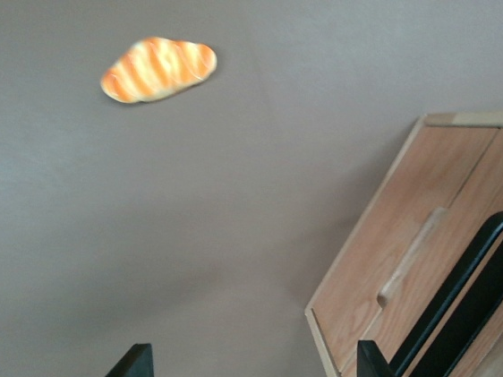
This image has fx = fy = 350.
Along the gripper's forward direction, how far do the fingertips have left to the top drawer at x=456, y=268? Round it. Tell me briefly.
Answer: The top drawer at x=456, y=268: 4 inches.
Is the top drawer at x=456, y=268 leftward or rightward of the gripper? Tell me briefly.
Answer: I'd say right.
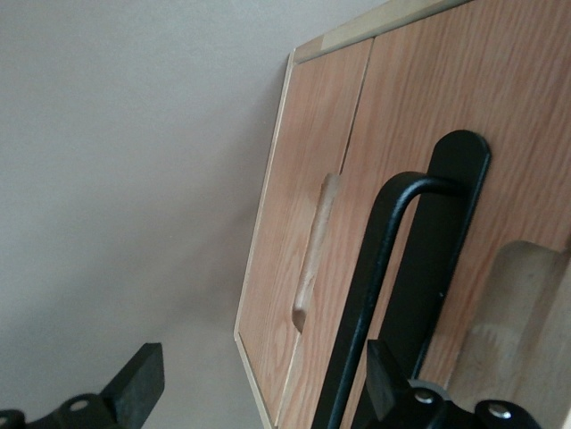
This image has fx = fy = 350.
Is the handle bar at x=375, y=295 leftward or rightward of the gripper? Tell me briefly.
Answer: I'd say right.
